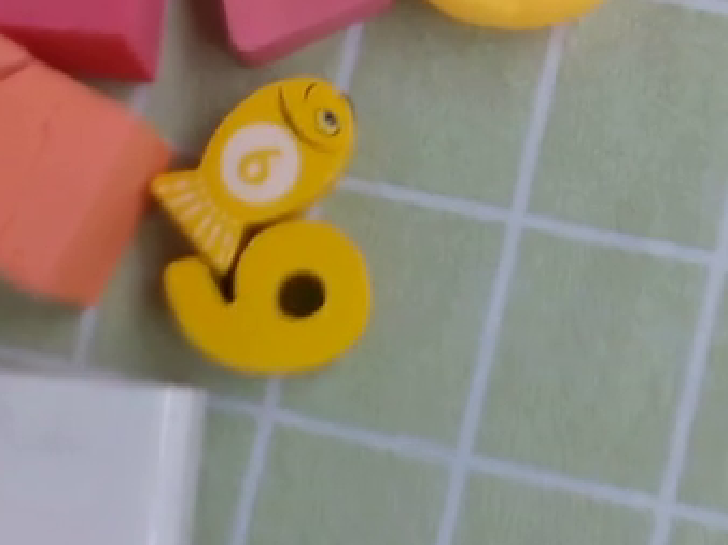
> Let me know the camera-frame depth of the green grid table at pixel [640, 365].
about 26.3 cm
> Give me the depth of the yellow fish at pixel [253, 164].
about 25.5 cm
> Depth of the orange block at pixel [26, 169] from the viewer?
about 23.2 cm
